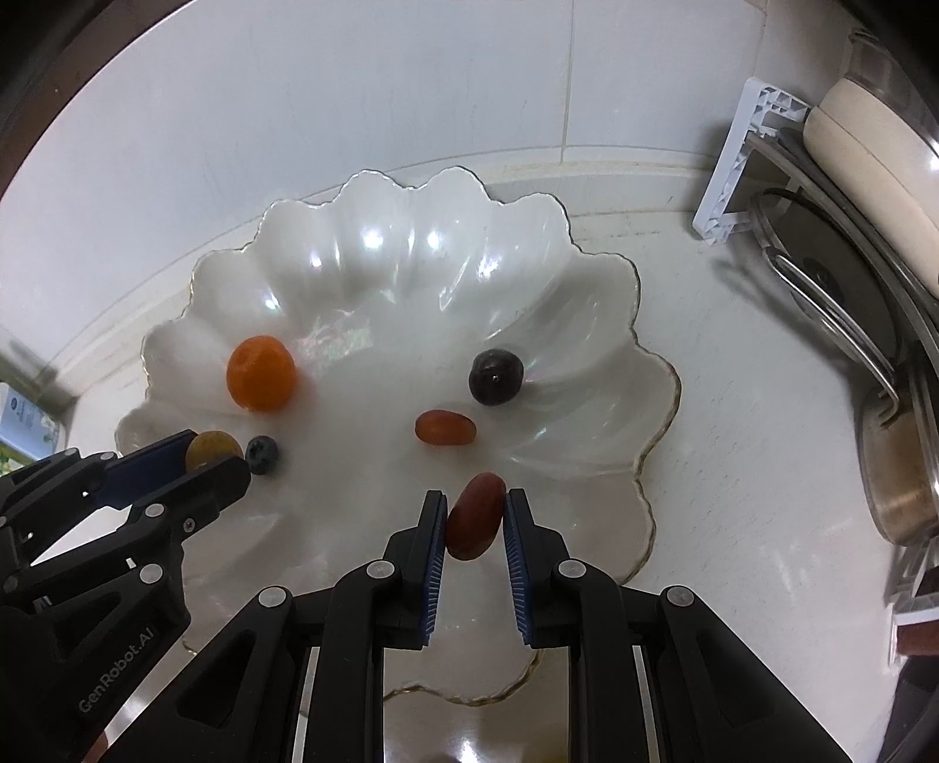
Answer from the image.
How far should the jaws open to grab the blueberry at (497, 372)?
2.6 cm.
